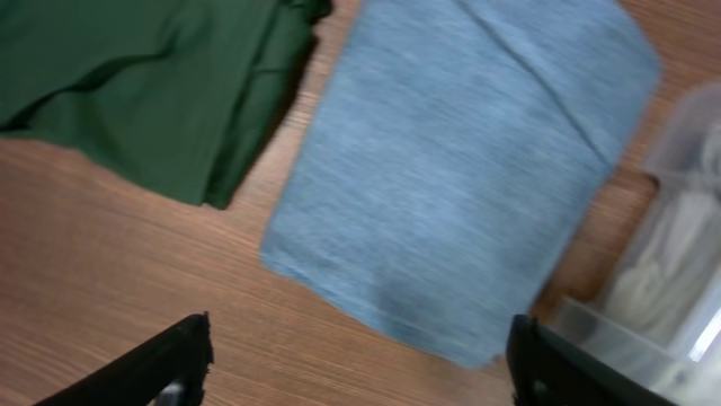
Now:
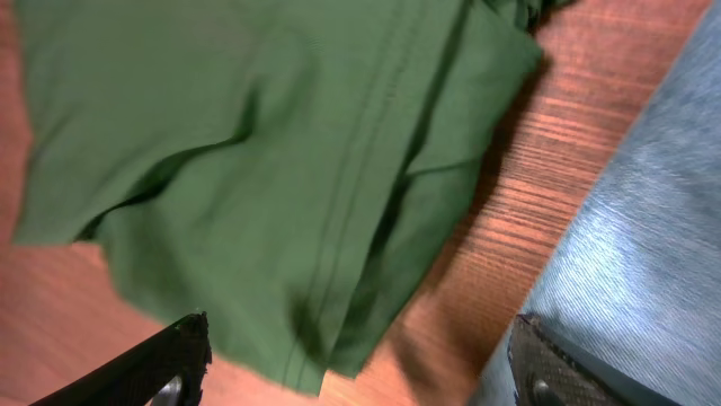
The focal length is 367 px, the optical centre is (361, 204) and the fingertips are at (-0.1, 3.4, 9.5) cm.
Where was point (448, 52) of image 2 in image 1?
[272, 22]
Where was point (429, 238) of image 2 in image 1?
[263, 108]
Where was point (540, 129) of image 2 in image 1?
[316, 68]
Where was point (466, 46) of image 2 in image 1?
[279, 21]
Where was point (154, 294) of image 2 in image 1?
[94, 145]
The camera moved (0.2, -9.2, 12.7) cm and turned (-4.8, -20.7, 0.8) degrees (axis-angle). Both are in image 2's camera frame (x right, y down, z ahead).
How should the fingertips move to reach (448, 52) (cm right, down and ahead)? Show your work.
Same point in image 1: (272, 22)
Lens distortion: small
With the camera's turn undone = (272, 22) rotated by (4.8, 20.7, -0.8) degrees = (403, -13)
Disparity in y = -13 - 52 = -65 px
Pixels from centre = -13 - 204 = -217 px
Depth = (focal length * move down - pixels from centre * move ahead) / disparity = (367 * (-9.2) - (-217) * 12.7) / (-65) = (-3376.4 - (-2755.9)) / (-65) = -620.5 / (-65) = 9.5 cm
Right of the camera = (x - centre x) * depth / focal length = (448 - 361) * 9.5 / 367 = 2.3 cm
Down from the camera = (y - centre y) * depth / focal length = (52 - 204) * 9.5 / 367 = -3.9 cm
From the fingertips = (right, down, depth) - fingertips = (2.3, -3.9, 9.5) - (-0.1, 3.4, 9.5) = (2.4, -7.3, 0.0) cm
If I closed now, would that point be between the fingertips? no
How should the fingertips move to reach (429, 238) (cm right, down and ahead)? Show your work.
Same point in image 1: (263, 108)
Lens distortion: small
With the camera's turn undone = (263, 108) rotated by (4.8, 20.7, -0.8) degrees = (396, 78)
Disparity in y = 78 - 238 = -160 px
Pixels from centre = 78 - 204 = -126 px
Depth = (focal length * move down - pixels from centre * move ahead) / disparity = (367 * (-9.2) - (-126) * 12.7) / (-160) = (-3376.4 - (-1600.2)) / (-160) = -1776.2 / (-160) = 11.1 cm
Right of the camera = (x - centre x) * depth / focal length = (429 - 361) * 11.1 / 367 = 2.1 cm
Down from the camera = (y - centre y) * depth / focal length = (238 - 204) * 11.1 / 367 = 1.0 cm
From the fingertips = (right, down, depth) - fingertips = (2.1, 1.0, 11.1) - (-0.1, 3.4, 9.5) = (2.2, -2.4, 1.6) cm
If I closed now, would that point be between the fingertips? no
